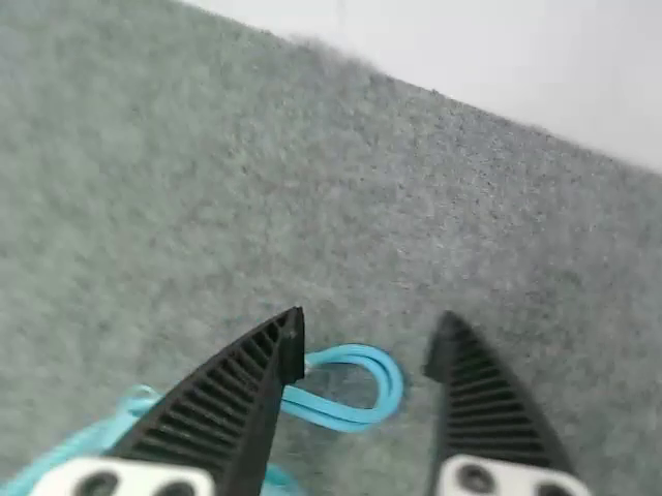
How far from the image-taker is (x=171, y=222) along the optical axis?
0.908 feet

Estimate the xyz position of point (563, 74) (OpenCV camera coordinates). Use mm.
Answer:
(143, -112, 301)

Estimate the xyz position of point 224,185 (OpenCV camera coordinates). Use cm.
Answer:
(-7.2, -4.0, 29.3)

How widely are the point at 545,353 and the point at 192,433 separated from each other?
0.219 metres

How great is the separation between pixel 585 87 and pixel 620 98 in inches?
0.86

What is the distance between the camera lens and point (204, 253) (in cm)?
27.0

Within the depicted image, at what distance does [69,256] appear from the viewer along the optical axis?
0.864 ft

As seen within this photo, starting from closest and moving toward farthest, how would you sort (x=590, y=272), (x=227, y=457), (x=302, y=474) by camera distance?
(x=227, y=457)
(x=302, y=474)
(x=590, y=272)

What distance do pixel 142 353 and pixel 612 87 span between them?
32.0 centimetres

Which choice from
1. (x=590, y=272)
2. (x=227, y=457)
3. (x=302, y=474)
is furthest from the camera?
(x=590, y=272)

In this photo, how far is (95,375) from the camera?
240 mm

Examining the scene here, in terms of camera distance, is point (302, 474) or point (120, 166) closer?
point (302, 474)

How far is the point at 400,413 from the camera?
24.0cm

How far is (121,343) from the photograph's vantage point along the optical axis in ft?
0.809

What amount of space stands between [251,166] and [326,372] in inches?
5.49

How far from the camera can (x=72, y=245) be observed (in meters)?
0.266

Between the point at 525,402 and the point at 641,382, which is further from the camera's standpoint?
the point at 641,382

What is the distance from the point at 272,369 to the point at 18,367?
0.646ft

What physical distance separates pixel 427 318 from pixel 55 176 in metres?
0.240

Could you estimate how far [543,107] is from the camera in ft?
1.059

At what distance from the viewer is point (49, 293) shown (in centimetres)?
25.4

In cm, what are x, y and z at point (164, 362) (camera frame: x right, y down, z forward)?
(-9.1, 5.9, 24.4)

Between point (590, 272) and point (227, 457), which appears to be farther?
point (590, 272)
